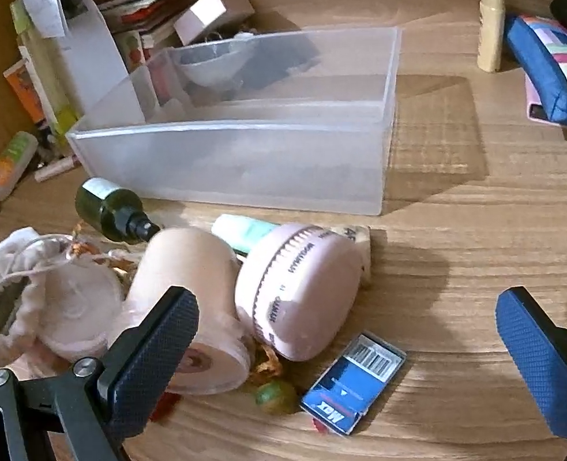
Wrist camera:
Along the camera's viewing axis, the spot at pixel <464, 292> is 17.3 cm out.
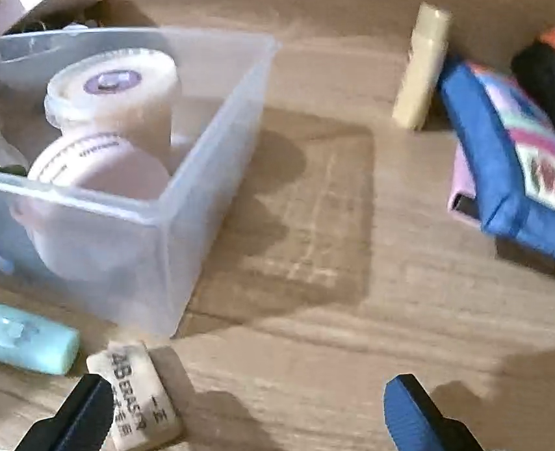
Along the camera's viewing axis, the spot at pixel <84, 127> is 15.7 cm out.
